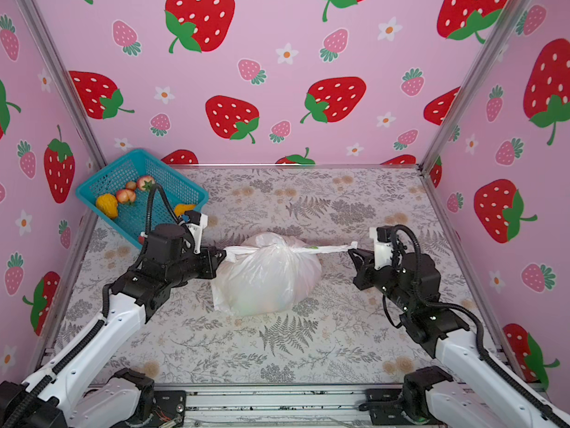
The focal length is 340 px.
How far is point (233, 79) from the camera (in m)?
1.017
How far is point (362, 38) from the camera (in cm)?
93.0
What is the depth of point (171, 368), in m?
0.814
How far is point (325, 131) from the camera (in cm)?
116.2
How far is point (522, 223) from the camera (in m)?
0.841
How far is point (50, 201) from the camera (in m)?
0.969
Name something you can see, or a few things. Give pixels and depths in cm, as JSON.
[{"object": "red fake apple", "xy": [129, 197], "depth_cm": 109.7}, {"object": "yellow fake lemon", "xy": [108, 203], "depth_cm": 106.7}]
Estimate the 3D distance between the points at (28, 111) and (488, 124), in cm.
122.6
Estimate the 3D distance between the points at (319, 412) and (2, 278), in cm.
77.7
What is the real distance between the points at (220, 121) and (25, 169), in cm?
57.5
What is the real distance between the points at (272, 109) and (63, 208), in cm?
72.1
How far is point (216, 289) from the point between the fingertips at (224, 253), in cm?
10.7
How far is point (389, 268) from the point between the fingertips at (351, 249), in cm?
12.0
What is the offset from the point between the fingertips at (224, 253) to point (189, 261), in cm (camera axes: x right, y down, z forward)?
-6.2, -0.1, -11.5
